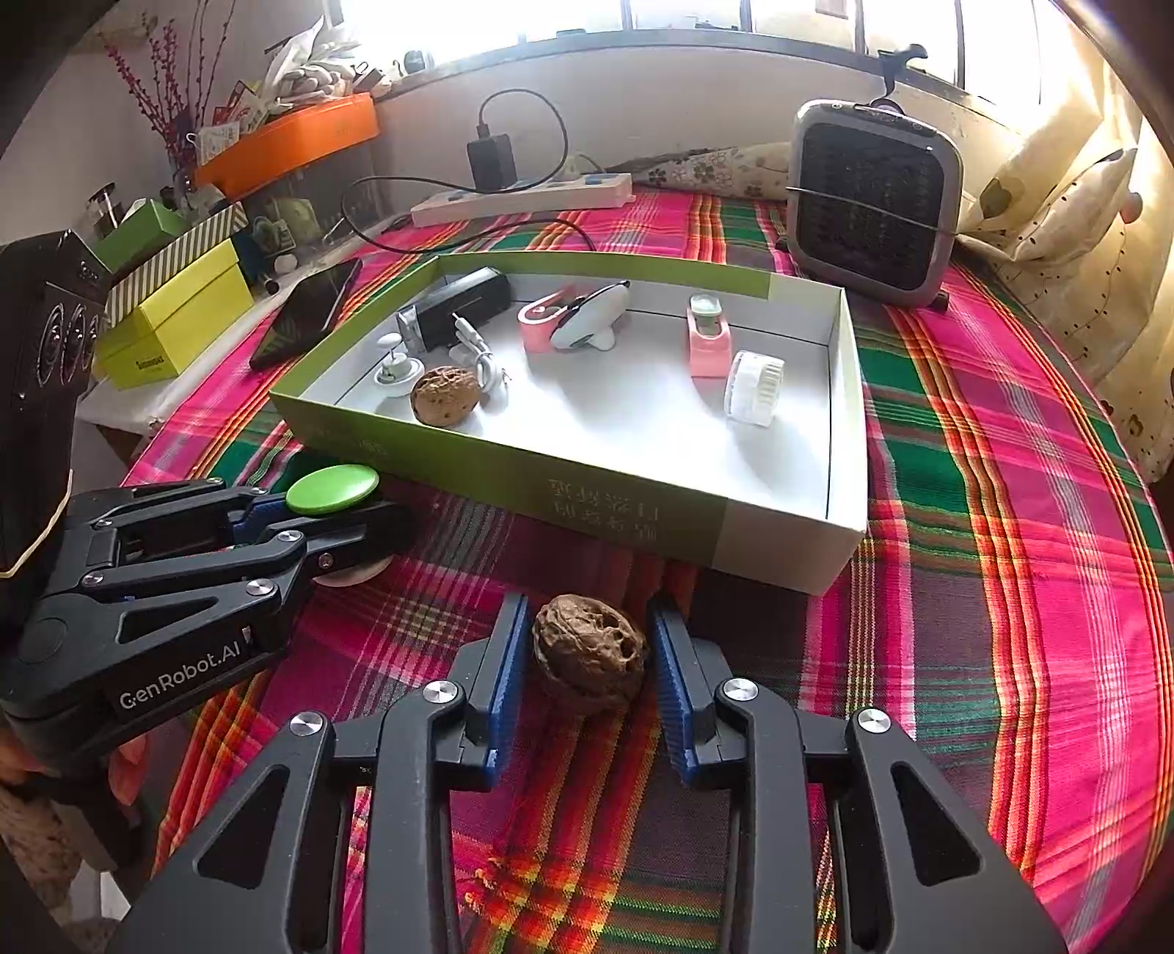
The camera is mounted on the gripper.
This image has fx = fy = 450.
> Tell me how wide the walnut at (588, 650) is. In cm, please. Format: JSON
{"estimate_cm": 2.7}
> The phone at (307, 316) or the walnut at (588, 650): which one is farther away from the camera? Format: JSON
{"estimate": "phone"}
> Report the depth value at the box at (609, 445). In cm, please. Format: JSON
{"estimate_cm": 17.2}
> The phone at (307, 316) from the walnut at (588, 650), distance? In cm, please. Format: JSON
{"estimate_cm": 34.4}
